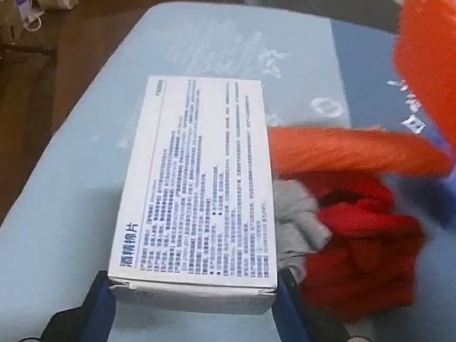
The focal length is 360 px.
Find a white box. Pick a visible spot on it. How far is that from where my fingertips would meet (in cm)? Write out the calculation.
Where the fingertips would meet: at (192, 277), depth ≈ 13.1 cm
White box: at (194, 235), depth ≈ 11.9 cm
Forward = object depth - fingertip depth = 11.9 - 13.1 = -1.2 cm
Right of the fingertips ≈ 0.1 cm
Down from the fingertips ≈ -1.7 cm
Straight-line distance = sqrt(forward^2 + right^2 + down^2) = sqrt((-1.2)^2 + 0.1^2 + (-1.7)^2) = 2.1 cm
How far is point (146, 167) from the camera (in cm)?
13.5
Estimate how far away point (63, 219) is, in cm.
26.3
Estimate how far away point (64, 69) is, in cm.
138.4
